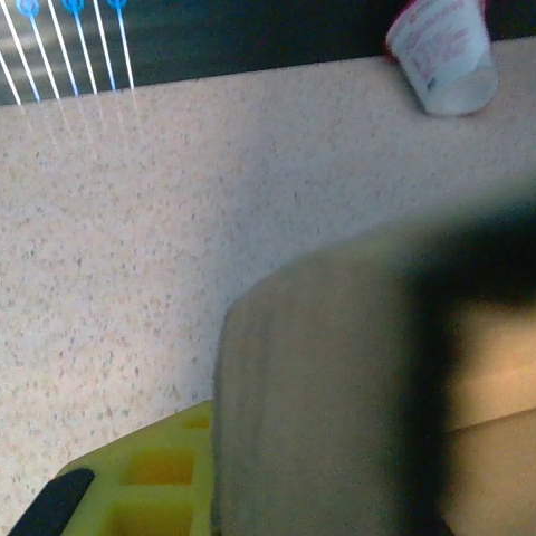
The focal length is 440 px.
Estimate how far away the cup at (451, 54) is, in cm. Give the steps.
Physical size ≈ 7.9 cm
Opposite edges: (401, 65), (490, 47)
Size in pixels = sqrt((490 - 401)^2 + (65 - 47)^2) = 91 px
Depth = focal length * physical size / size in pixels = 440 * 7.9 / 91 = 38.2 cm
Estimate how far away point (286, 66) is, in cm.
46.1
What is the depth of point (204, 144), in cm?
38.9
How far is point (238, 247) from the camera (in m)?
0.324
